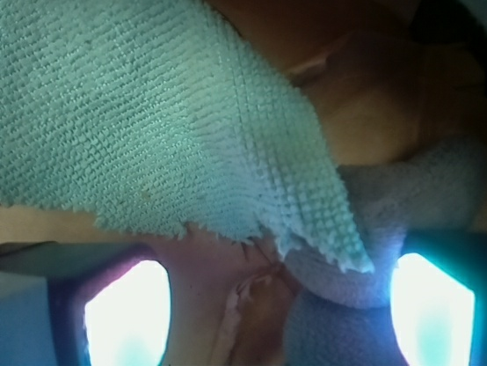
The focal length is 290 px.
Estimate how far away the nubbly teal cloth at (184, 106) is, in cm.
8.0
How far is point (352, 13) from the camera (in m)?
0.087
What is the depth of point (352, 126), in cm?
9.5
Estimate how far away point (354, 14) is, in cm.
8.7
